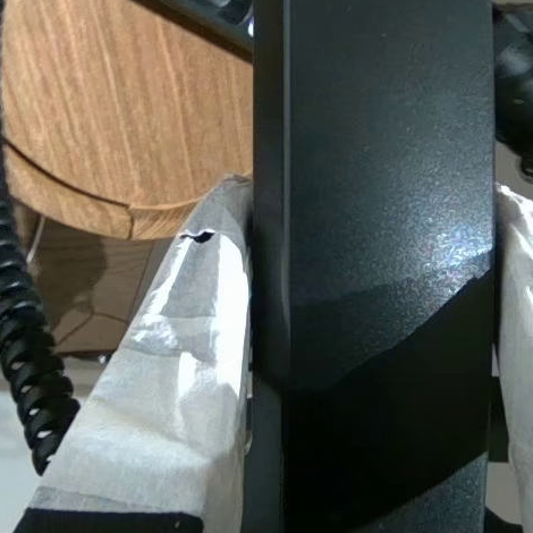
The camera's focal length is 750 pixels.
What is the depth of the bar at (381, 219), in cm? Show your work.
Actual size ~ 3.3 cm
Endpoints: (253, 218), (492, 220)
Apparent size = sqrt((492 - 253)**2 + (220 - 218)**2) = 239 px
Distance from the camera = focal length * actual size / apparent size = 750 * 3.3 / 239 = 10.4 cm
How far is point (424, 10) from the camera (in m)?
0.10
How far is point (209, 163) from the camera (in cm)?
43.1
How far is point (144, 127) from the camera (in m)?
0.38
